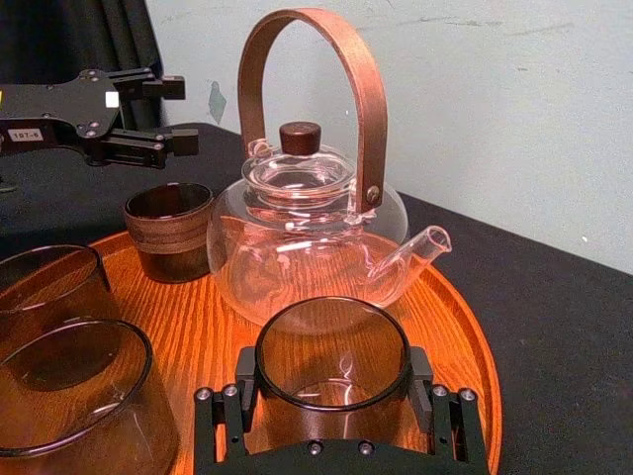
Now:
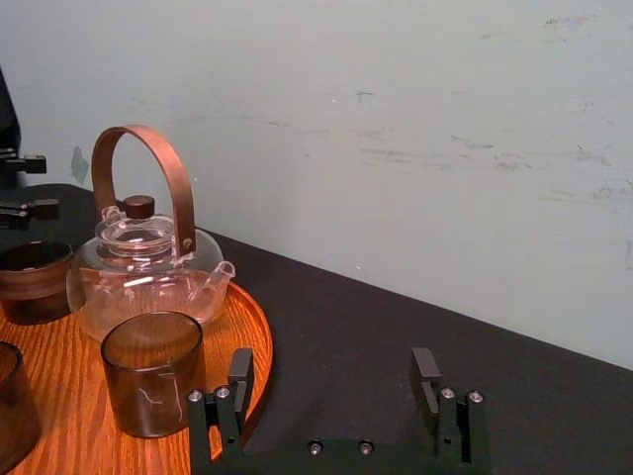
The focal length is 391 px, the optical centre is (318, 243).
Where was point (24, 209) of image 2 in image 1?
[159, 141]
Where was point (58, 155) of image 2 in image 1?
[196, 90]
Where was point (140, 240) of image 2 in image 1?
[300, 187]
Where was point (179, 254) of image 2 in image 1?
[359, 210]
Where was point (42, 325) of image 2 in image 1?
[179, 285]
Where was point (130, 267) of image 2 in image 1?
[286, 224]
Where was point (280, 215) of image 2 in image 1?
[463, 159]
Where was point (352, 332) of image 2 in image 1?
[605, 345]
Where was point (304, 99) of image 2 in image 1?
out of view
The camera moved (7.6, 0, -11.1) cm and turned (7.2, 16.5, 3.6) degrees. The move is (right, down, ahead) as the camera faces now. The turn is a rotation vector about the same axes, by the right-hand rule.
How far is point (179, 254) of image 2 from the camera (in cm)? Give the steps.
Match in image 1: (359, 210)
Lens distortion: small
Corrected for the turn = (359, 210) rotated by (-7.2, -16.5, -3.6) degrees = (245, 260)
Disparity in x = 245 - 179 = 66 px
Pixels from centre = 245 - 318 = -73 px
Depth = (focal length * move right - pixels from centre * move ahead) / disparity = (391 * 7.6 - (-73) * (-11.1)) / 66 = (2971.6 - 810.3) / 66 = 2161.3 / 66 = 32.7 cm
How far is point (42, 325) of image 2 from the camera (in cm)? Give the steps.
Match in image 1: (179, 285)
Lens distortion: small
Corrected for the turn = (179, 285) rotated by (-7.2, -16.5, -3.6) degrees = (33, 362)
Disparity in y = 362 - 325 = 37 px
Pixels from centre = 362 - 243 = 119 px
Depth = (focal length * move down - pixels from centre * move ahead) / disparity = (391 * 0 - 119 * (-11.1)) / 37 = (0 - (-1320.9)) / 37 = 1320.9 / 37 = 35.7 cm
